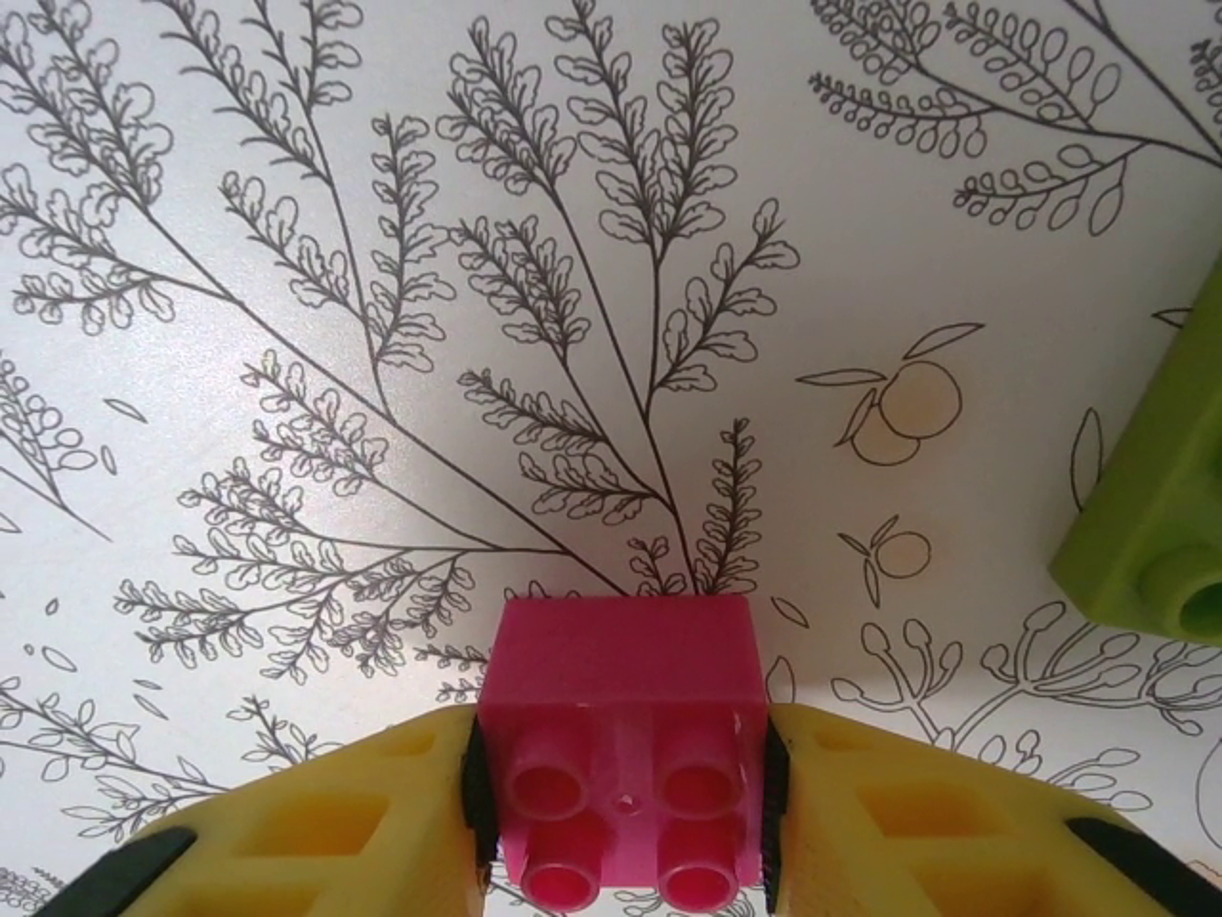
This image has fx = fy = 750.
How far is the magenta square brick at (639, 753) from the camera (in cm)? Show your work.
True size ≈ 3.0 cm
Edge pixels: (489, 753), (762, 753)
Size in pixels = 762 - 489 = 273 px
Depth = focal length · true size / size in pixels = 750 · 3.0 / 273 = 8.2 cm
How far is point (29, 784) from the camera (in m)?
0.119
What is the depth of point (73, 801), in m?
0.120
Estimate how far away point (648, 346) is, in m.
0.082
